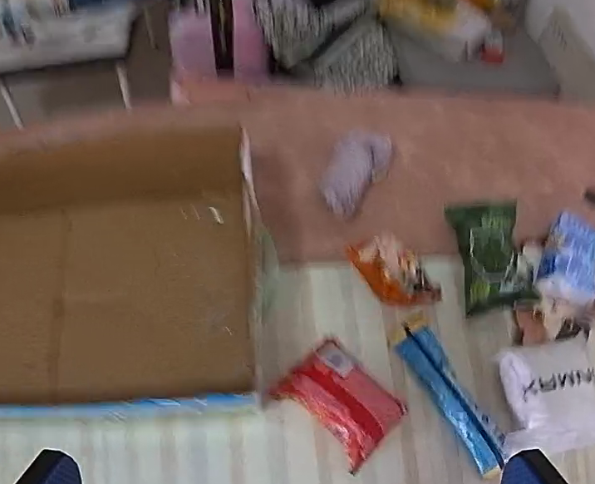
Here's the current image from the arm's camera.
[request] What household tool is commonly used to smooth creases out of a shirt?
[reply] A clothes iron
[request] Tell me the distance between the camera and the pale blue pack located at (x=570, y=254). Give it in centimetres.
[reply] about 51.5 centimeters
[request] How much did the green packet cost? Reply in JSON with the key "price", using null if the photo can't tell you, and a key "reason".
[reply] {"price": null, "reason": "The photo doesn't show what the green packet cost."}
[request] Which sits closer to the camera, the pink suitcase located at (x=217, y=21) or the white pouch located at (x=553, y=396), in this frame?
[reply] the white pouch
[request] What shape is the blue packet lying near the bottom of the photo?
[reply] It is a long, narrow strip.
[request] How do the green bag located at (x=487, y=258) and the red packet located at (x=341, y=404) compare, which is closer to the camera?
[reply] the red packet
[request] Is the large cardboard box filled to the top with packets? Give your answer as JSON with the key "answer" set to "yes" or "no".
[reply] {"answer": "no"}
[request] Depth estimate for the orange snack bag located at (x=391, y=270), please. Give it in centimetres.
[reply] about 48.0 centimeters
